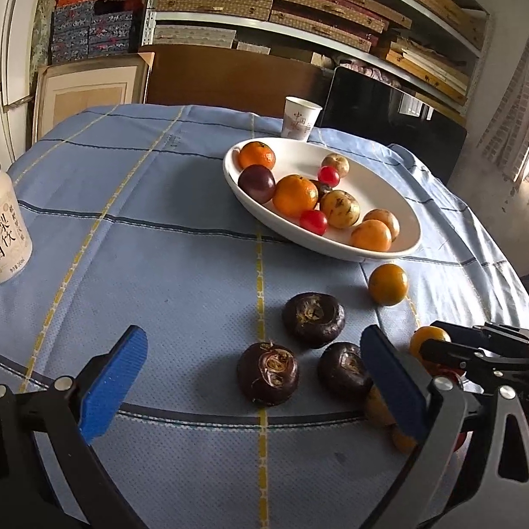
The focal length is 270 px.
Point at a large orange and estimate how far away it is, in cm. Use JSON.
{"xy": [255, 153], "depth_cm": 29.9}
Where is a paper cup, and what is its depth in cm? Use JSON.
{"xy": [301, 114], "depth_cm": 43.3}
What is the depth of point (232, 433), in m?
0.13
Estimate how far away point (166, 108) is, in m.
0.50
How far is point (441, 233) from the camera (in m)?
0.36
